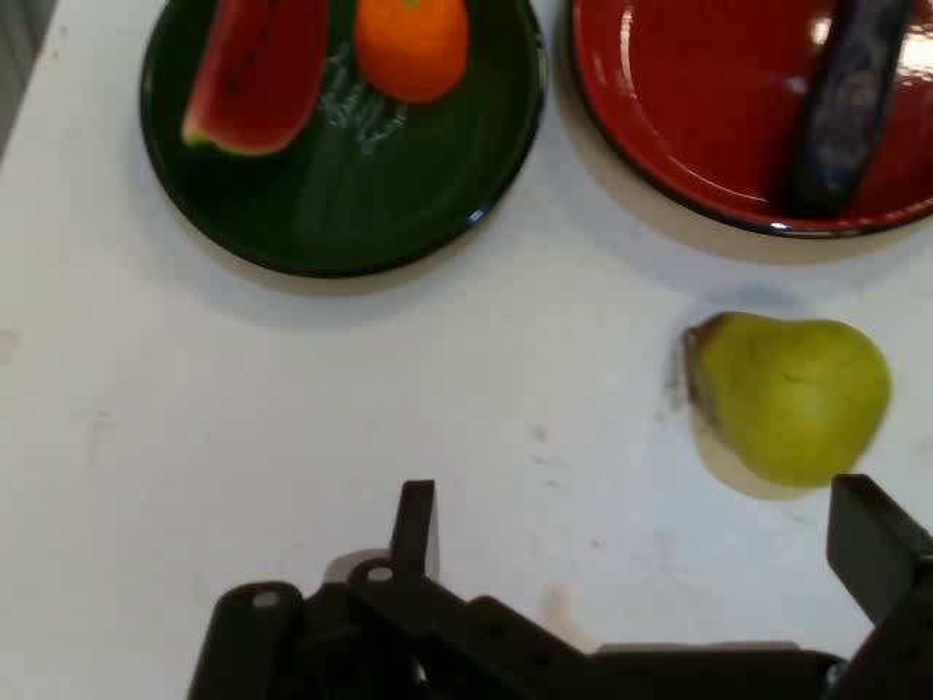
To fit around the pear at 787,395, the fingers should spread 4 inches.
Seen from the camera, the pear at 787,395 lies at a depth of 15 inches.
Going straight from the eggplant at 847,102 to the pear at 787,395 covers 6 inches.
The red plate at 671,118 is at a depth of 19 inches.
